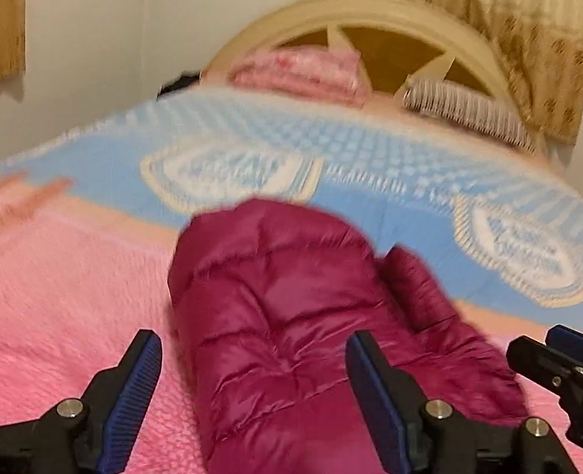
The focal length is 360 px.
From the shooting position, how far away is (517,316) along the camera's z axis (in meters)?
0.413

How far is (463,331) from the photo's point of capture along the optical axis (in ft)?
0.805

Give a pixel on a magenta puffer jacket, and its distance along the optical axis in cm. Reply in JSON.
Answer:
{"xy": [295, 337], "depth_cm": 22.6}

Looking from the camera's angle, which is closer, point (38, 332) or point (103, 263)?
point (38, 332)

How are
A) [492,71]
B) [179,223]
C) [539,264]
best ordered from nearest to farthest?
[179,223], [539,264], [492,71]

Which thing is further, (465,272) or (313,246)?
(465,272)

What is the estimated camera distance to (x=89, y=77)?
157.4 centimetres

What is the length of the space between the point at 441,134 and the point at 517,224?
670 millimetres

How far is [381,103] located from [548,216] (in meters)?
1.007

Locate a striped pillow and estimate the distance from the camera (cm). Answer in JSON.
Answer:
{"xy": [466, 110], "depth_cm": 138.5}

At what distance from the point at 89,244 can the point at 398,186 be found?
1.865 ft

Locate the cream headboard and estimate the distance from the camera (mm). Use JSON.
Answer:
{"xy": [366, 19], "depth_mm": 1563}

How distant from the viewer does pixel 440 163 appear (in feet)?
2.974

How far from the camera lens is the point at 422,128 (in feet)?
4.111

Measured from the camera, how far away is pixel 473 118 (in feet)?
4.523

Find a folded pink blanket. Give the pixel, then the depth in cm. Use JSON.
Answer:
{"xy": [301, 69], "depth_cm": 137.4}

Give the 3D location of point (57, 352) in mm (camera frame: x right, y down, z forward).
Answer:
(-196, 99, 250)

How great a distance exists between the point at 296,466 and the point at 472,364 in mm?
140

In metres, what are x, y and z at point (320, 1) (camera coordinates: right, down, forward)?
(0.181, -1.195, 1.571)

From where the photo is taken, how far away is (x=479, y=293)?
443 millimetres

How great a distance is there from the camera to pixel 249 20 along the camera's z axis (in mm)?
1728
